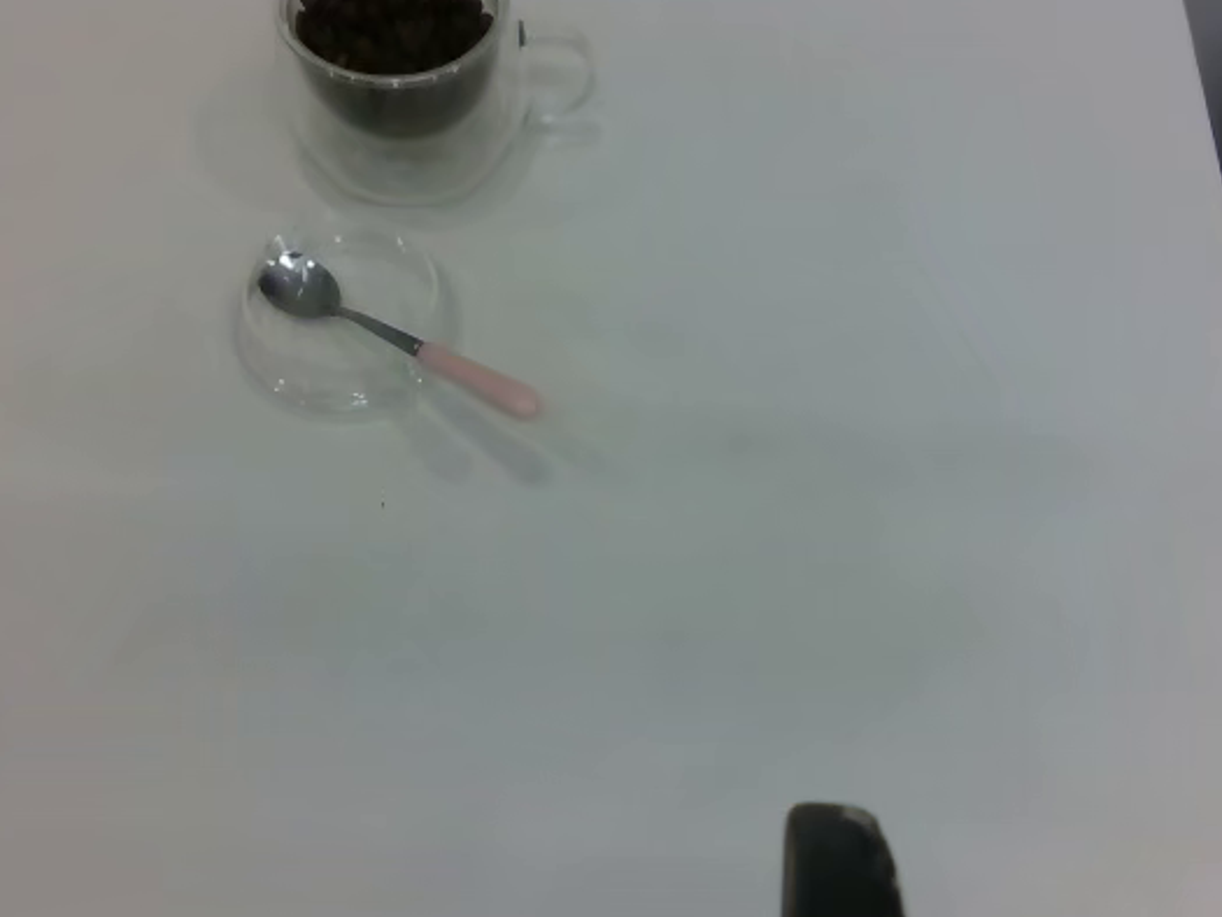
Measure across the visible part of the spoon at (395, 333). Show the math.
Physical size: about 12.6 cm
Endpoints: (263, 267), (538, 405)
Apparent size = sqrt((538 - 263)^2 + (405 - 267)^2) = 308 px
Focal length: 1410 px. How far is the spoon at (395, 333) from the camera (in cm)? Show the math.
Distance from the camera = focal length * physical size / apparent size = 1410 * 12.6 / 308 = 57.7 cm
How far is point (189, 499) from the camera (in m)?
0.52
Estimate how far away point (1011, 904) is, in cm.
45.8
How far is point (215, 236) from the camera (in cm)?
58.1
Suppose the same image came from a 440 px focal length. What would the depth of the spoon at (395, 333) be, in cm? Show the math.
Distance from the camera = focal length * physical size / apparent size = 440 * 12.6 / 308 = 18.0 cm
